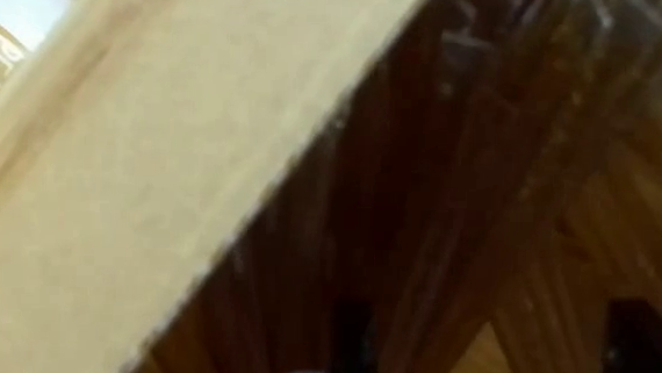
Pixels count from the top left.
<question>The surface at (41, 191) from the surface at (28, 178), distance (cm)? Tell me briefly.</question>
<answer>0.4 centimeters</answer>
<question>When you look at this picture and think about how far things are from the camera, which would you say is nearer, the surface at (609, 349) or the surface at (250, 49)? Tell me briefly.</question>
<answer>It's the surface at (250, 49).</answer>
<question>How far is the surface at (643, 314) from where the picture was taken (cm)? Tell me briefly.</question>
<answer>Looks like 15.4 centimeters.</answer>
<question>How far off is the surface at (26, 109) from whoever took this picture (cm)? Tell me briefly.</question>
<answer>Roughly 12.5 centimeters.</answer>
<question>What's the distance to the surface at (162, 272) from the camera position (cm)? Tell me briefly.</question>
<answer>Roughly 10.7 centimeters.</answer>
